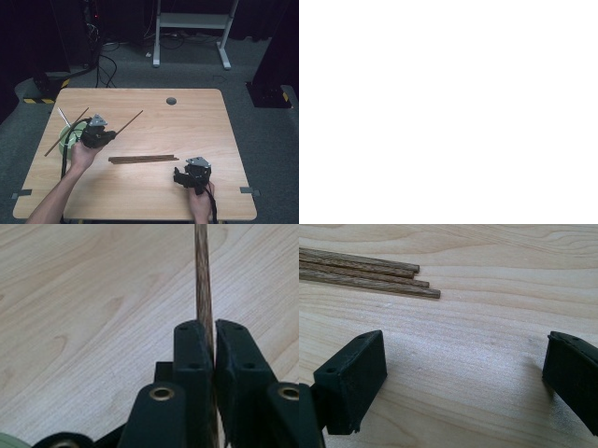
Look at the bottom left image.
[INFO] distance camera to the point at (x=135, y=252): 10.1in.
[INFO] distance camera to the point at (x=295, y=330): 8.4in.
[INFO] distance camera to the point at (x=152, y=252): 10.1in.
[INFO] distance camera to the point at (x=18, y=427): 7.6in.
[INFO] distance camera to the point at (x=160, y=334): 8.6in.
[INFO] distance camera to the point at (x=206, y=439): 3.1in.
